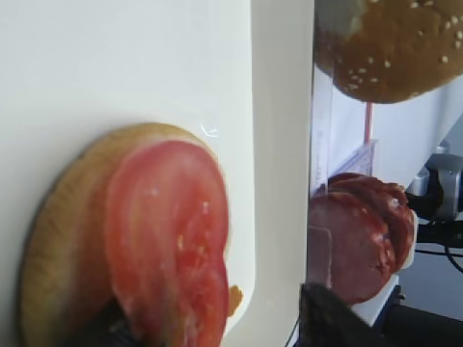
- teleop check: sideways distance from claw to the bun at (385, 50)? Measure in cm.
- Right: 6.5 centimeters
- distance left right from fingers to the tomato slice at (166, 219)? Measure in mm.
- Left: 14 millimeters
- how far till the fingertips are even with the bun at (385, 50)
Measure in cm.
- Approximately 9.7 centimeters
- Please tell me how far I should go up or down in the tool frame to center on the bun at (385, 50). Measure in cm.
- Up: 6.0 centimeters
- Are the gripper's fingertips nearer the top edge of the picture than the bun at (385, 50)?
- No
